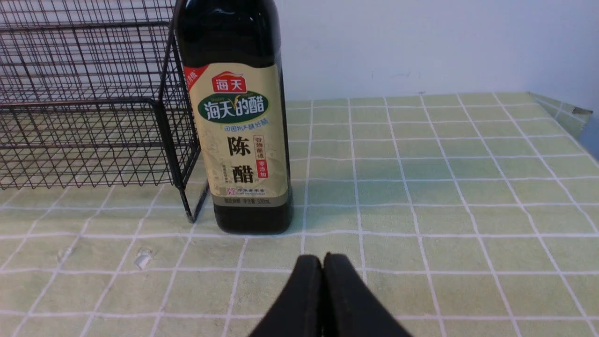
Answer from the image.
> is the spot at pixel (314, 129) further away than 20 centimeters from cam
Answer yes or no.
Yes.
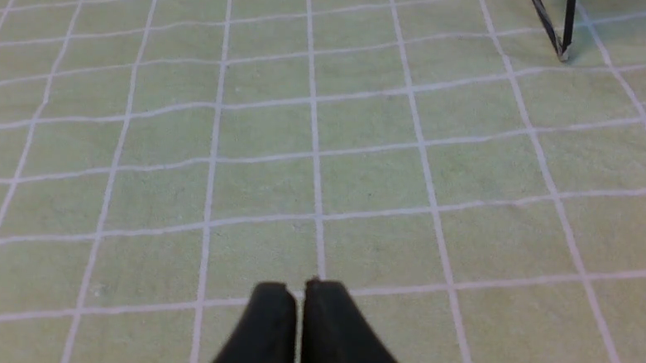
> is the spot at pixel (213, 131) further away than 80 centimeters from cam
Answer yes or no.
No.
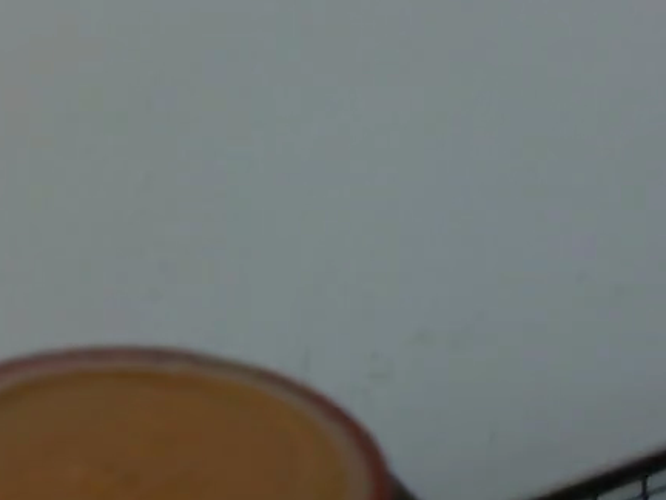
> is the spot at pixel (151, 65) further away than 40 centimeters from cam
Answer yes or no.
No.
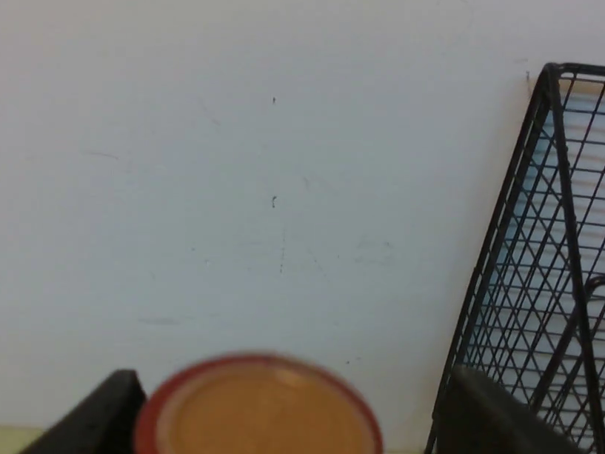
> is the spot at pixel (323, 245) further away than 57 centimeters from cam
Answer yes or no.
No.
